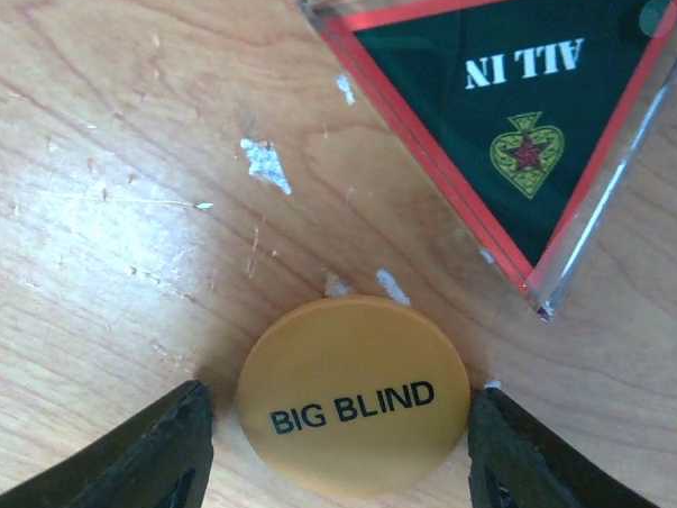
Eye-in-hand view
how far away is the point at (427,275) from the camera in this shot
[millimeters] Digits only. 86
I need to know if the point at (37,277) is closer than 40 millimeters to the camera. no
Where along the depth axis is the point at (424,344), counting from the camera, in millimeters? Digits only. 86
